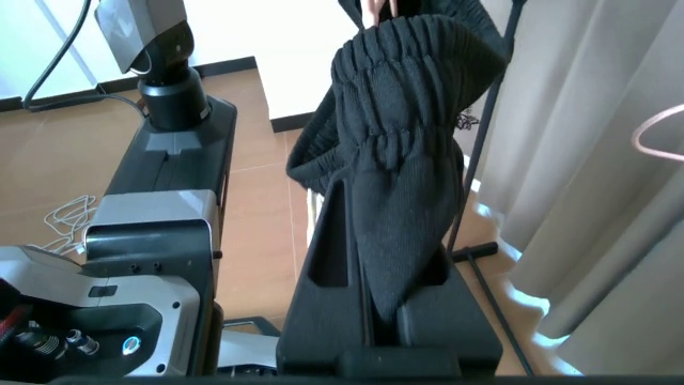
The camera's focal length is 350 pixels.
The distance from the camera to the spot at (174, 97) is 481 millimeters.
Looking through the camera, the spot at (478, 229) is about 1416 millimeters away.
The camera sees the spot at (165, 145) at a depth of 502 millimeters.
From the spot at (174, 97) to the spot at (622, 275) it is 941 millimeters.
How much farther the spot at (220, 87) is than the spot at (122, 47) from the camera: 1971 millimeters.
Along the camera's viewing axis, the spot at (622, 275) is 740 millimeters out.
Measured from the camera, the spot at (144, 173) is 469 millimeters away.
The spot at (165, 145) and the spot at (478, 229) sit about 1252 millimeters from each other.
